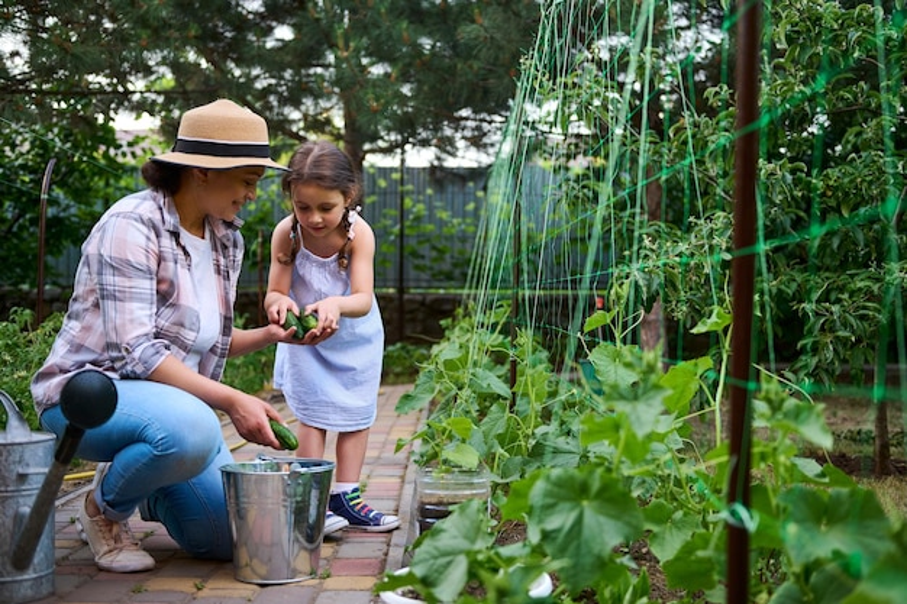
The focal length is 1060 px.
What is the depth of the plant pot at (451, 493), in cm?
238.7
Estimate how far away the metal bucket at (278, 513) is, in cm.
234.2
